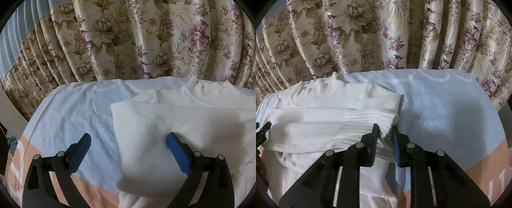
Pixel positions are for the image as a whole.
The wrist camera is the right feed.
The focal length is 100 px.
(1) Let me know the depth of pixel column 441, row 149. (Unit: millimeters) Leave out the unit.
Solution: 111
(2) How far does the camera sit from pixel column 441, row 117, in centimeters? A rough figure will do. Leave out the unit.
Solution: 14
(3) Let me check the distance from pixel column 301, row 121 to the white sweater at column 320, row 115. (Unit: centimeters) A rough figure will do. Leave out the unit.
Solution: 5
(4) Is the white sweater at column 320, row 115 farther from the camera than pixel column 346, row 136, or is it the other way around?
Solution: white sweater at column 320, row 115
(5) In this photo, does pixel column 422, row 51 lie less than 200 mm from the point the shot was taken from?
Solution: no
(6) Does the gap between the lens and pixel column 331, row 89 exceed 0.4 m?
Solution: no
